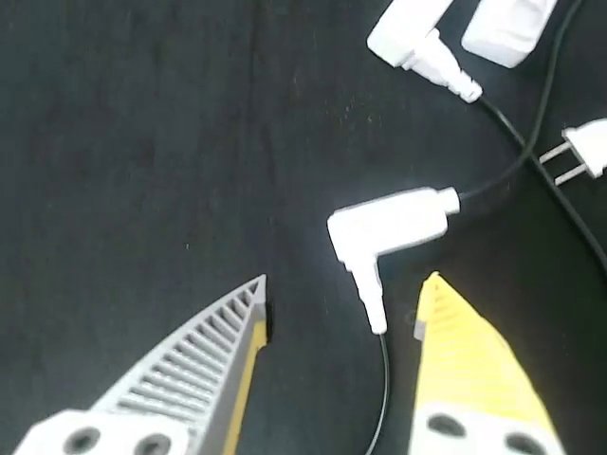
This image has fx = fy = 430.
Input: What distance separates the surface at (287, 255) from the camera in millimetres? Tell me briefly.
Output: Close to 213 millimetres.
Input: From this vantage point, how far off is the surface at (549, 36) in millimetres? Tell me briefly.
Output: Depth: 207 millimetres.
Input: How far does the camera sit from the surface at (439, 422) in millimetres? Tell me briefly.
Output: About 75 millimetres.
Input: Quick check: how far is the surface at (439, 422) from the surface at (180, 89) in millimetres? Tell me briefly.
Output: approx 197 millimetres
